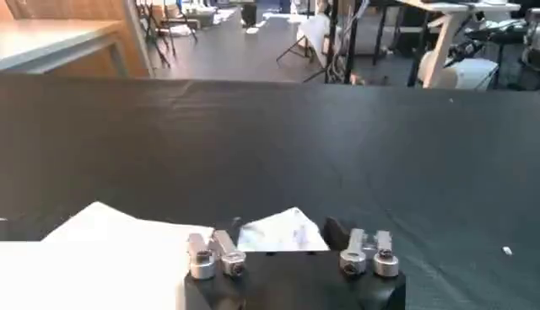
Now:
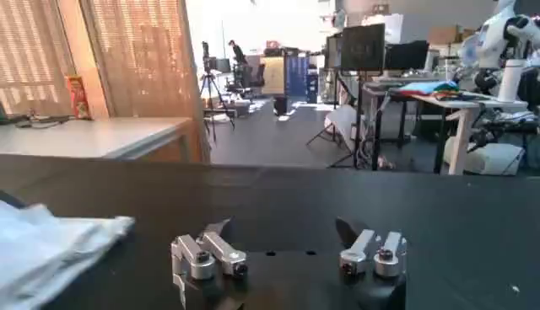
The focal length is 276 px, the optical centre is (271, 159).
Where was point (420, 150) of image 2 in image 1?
[395, 67]
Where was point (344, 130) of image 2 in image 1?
[316, 43]
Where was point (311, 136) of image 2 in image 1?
[282, 50]
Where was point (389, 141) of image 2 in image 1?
[364, 56]
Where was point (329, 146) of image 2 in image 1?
[301, 63]
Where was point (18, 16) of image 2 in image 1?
out of view
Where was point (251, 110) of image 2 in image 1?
[215, 21]
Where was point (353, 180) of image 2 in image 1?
[307, 95]
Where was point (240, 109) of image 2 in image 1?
[204, 20]
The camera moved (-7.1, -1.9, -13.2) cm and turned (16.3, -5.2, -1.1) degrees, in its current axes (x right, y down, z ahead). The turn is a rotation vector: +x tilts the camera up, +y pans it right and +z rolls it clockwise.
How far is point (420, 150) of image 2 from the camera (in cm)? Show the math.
Match in image 1: (395, 67)
Lens distortion: small
Corrected for the turn = (395, 67) rotated by (-16.3, 5.2, 1.1) degrees = (420, 149)
Parallax in y = 149 - 150 = -1 px, too small to triangulate
Depth by eye ≈ 321.8 cm
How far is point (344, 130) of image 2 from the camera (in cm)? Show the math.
Match in image 1: (316, 43)
Lens distortion: small
Corrected for the turn = (316, 43) rotated by (-16.3, 5.2, 1.1) degrees = (339, 127)
Parallax in x = 339 - 344 = -5 px, too small to triangulate
Depth by eye ≈ 322.1 cm
